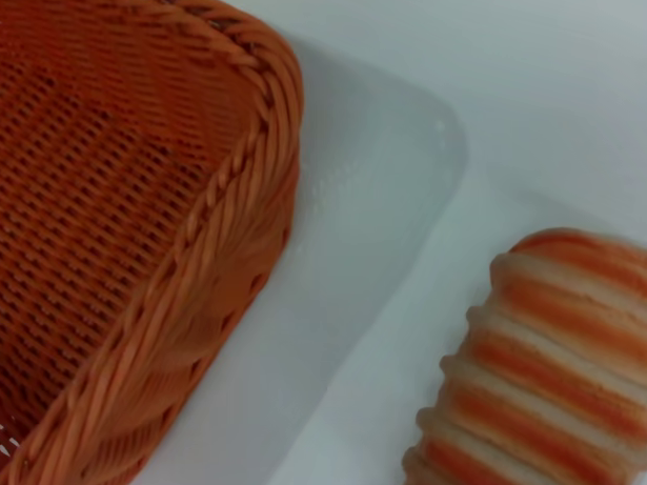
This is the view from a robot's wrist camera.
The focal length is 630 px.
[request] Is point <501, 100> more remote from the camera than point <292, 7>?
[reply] Nope.
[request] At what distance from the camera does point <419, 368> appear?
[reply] I'd say 25.3 centimetres.
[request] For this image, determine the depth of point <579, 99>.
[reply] Roughly 26.5 centimetres from the viewpoint.
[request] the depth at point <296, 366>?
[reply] It's roughly 26.8 centimetres from the lens.
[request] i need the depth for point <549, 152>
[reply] Point <549, 152> sits about 26.2 centimetres away.
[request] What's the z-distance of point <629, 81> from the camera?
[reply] I'd say 26.1 centimetres.
